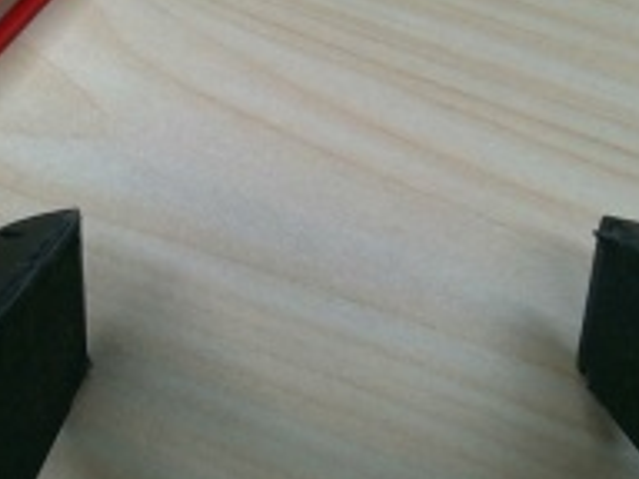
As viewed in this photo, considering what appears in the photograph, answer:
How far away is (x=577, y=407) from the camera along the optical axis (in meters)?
0.106

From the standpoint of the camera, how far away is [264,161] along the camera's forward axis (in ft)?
0.394

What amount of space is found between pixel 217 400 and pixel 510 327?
0.044 m

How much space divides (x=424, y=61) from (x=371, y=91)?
0.49 inches

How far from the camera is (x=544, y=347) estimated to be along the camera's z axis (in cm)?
10.9

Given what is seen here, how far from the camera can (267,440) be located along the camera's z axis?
10.0cm

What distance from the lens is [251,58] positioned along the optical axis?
13.0 cm

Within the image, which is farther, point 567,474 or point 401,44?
point 401,44

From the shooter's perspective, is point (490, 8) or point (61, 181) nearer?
point (61, 181)

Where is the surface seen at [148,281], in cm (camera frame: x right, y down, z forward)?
(-2.6, 0.6, 10.9)

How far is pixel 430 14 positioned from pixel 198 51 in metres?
0.045

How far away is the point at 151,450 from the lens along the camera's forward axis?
0.098m

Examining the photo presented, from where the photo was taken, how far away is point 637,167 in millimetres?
125

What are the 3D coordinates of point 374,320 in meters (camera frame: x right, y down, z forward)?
(0.008, 0.012, 0.109)

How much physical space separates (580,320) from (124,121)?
0.080m

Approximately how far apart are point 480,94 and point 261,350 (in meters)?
0.061

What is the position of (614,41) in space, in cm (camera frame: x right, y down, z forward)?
(5.5, -3.7, 13.7)

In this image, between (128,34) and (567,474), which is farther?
(128,34)

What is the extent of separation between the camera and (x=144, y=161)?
11.8 cm

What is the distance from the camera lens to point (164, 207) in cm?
11.5

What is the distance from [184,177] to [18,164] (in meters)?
0.028
